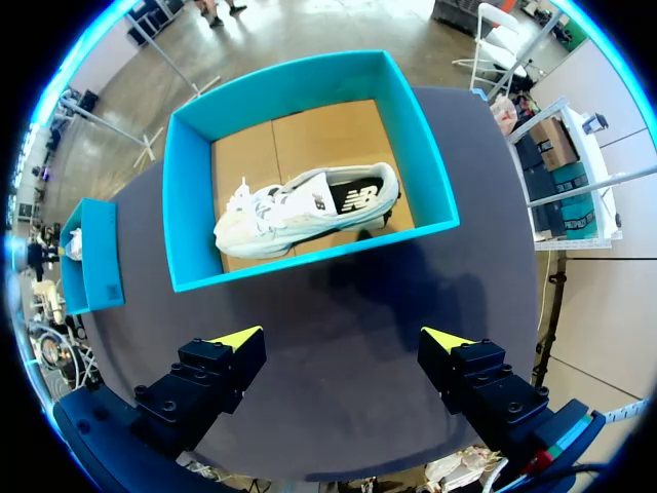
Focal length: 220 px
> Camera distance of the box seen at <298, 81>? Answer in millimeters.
~271 mm.
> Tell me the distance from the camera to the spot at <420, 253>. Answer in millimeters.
~362 mm.
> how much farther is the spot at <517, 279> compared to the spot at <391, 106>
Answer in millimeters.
~71 mm.
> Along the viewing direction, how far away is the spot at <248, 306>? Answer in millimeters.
~362 mm.
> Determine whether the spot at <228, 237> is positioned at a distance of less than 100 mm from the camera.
No.
